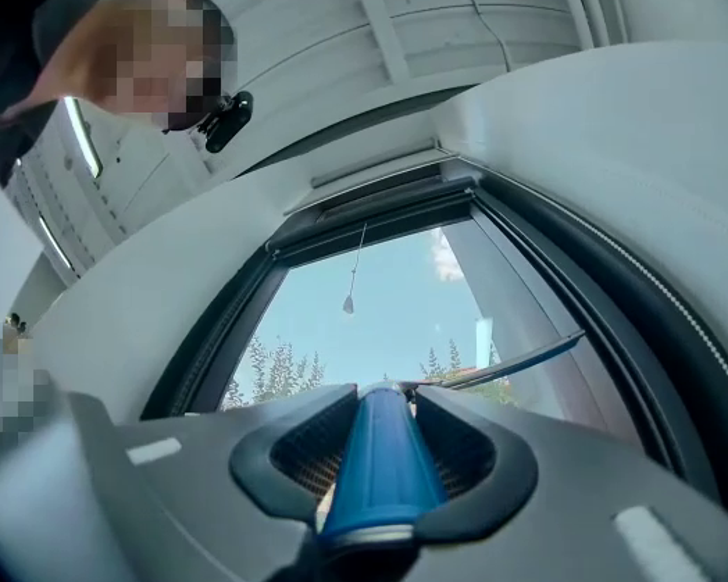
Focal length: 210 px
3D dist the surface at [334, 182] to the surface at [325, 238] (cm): 63.4
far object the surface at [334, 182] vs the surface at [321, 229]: surface at [334, 182]
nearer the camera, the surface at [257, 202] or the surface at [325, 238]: surface at [325, 238]
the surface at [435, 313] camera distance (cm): 44.2
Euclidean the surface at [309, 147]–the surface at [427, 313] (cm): 132.8
